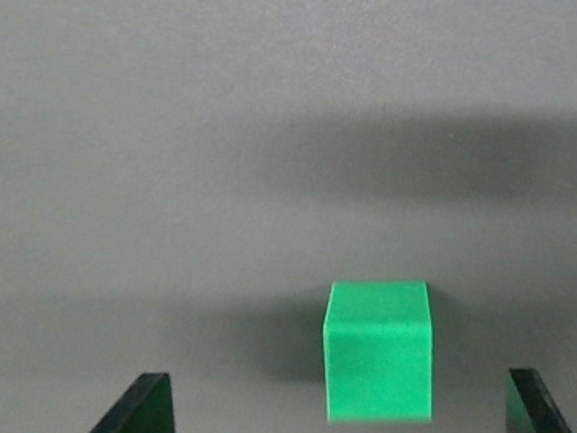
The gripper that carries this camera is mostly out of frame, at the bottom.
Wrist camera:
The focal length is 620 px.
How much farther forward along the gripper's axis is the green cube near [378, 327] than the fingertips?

0.029 meters

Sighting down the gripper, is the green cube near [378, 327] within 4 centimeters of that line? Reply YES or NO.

YES

